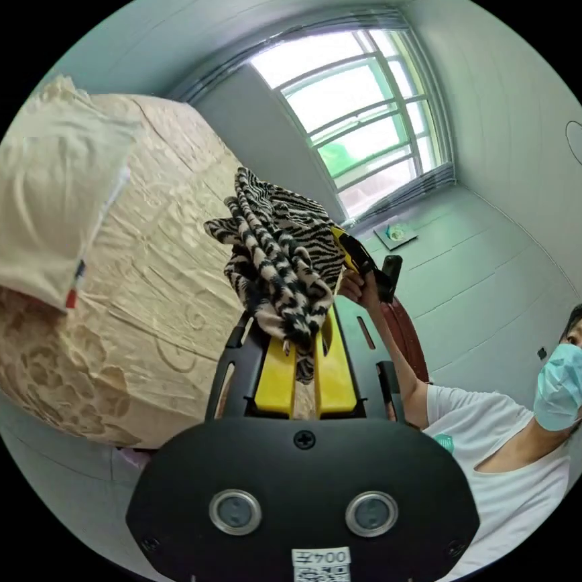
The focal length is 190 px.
Could you estimate how far the point at (399, 228) is from the camera? Answer in feet. Digits only. 8.7
Okay, the point at (198, 150) versus the point at (461, 328): which one's closer to the camera? point at (198, 150)
How far away does the point at (428, 143) sit from the point where this was shot? Answer in feet. Digits only. 7.2
If I'm looking through this camera, how far away is the point at (391, 198)? Answer in feet. Digits only. 8.9
Check: the point at (462, 341) nearer than 2.1 ft to camera? No.
What's the depth of the point at (186, 340) in this frame? Answer in feet. Digits only. 1.3
